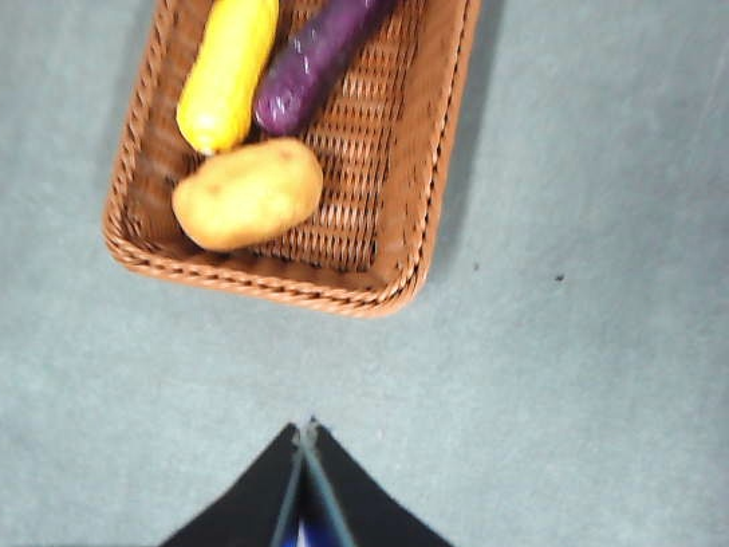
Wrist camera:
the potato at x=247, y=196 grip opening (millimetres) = 56
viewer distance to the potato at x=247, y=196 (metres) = 0.35
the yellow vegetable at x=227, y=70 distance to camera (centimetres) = 38
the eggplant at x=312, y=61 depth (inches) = 15
